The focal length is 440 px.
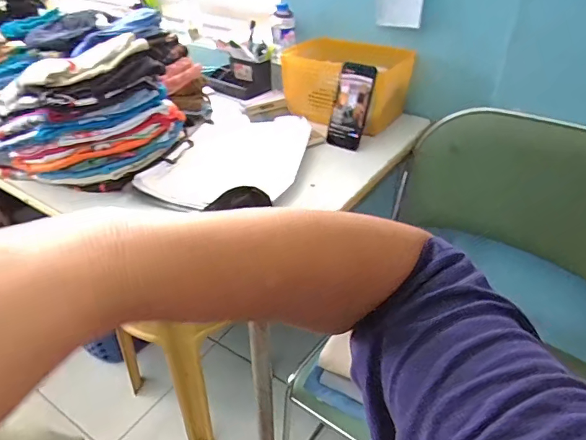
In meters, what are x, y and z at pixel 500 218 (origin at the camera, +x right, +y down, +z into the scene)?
(0.463, -0.003, 0.977)

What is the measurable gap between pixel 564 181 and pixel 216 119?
28.45 inches

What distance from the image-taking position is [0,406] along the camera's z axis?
0.141 meters

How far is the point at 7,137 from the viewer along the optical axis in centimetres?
70.0

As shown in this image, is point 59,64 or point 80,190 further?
point 80,190

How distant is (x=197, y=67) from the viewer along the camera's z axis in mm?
959

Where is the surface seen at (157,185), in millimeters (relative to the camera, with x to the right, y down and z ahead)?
(-235, -59, 755)

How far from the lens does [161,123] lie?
0.809m

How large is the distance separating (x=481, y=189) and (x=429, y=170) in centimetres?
12.4

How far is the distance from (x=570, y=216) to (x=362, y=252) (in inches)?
29.77

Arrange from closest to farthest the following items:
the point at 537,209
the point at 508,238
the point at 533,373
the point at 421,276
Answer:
the point at 533,373
the point at 421,276
the point at 537,209
the point at 508,238

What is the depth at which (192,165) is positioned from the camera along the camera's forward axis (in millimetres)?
817

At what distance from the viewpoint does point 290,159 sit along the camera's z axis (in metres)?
0.786

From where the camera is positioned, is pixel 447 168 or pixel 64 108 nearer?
pixel 64 108

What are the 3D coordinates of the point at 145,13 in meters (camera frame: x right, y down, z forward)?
(-0.319, -0.448, 0.947)

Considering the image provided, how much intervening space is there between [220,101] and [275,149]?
0.323m

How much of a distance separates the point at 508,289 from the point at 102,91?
89.2 cm

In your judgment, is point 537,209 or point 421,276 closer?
point 421,276

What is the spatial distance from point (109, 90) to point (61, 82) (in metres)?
0.067

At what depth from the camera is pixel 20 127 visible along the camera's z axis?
67.1 cm

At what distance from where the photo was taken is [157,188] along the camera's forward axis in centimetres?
74.6

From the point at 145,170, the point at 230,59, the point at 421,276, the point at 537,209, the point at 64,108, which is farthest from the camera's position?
the point at 230,59

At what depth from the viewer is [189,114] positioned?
37.86 inches
